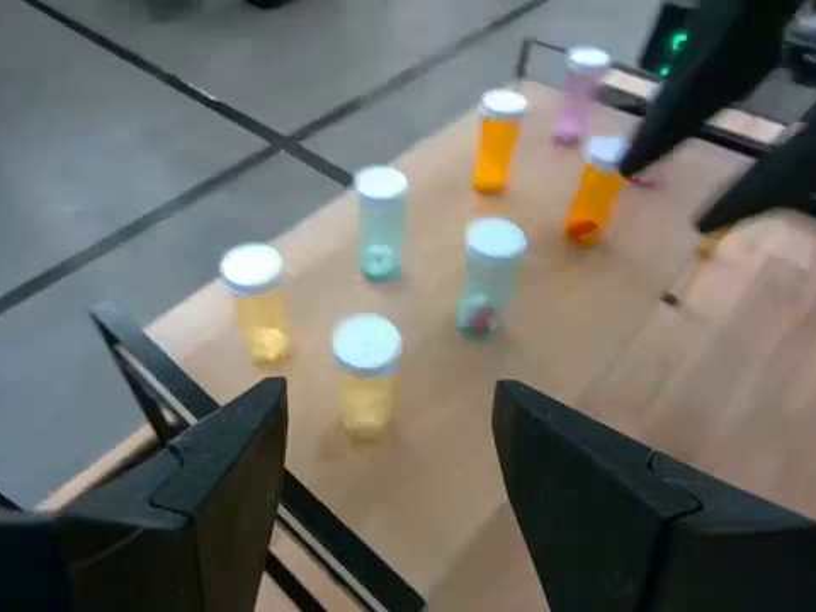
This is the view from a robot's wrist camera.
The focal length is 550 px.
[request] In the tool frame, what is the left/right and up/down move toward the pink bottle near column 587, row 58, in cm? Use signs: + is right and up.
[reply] [+15.0, +9.0]
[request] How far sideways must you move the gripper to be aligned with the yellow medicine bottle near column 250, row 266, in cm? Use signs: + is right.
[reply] -5.4
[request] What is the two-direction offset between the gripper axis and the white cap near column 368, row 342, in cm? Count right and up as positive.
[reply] [-0.4, -2.9]
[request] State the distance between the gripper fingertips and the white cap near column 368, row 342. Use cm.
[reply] 10.3
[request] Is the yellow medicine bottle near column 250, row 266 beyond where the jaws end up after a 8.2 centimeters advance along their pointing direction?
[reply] yes
